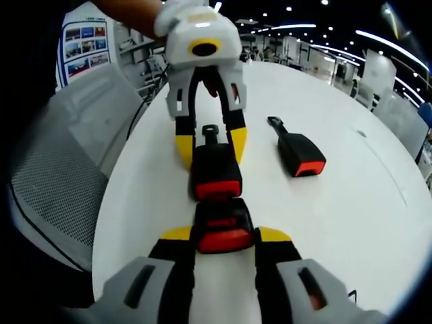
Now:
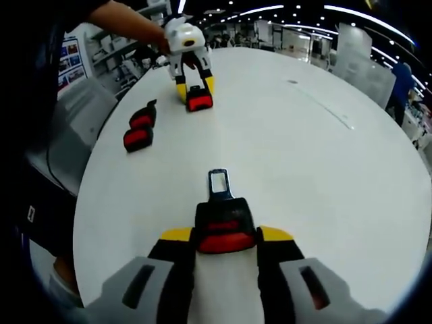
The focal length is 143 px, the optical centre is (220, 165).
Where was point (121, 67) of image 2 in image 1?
[148, 62]
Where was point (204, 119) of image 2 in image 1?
[315, 195]
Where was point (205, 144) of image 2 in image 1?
[326, 247]
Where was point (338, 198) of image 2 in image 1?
out of view
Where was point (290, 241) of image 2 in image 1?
on the gripper
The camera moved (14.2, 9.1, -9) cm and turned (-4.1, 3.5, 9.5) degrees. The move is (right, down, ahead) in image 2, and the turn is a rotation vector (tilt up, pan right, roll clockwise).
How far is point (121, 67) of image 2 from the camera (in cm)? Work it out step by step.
In image 1: (148, 62)
Lens distortion: too large to triangulate
Estimated depth ≈ 156.3 cm
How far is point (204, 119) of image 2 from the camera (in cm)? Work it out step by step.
In image 1: (315, 195)
Lens distortion: too large to triangulate
Estimated depth ≈ 24.7 cm
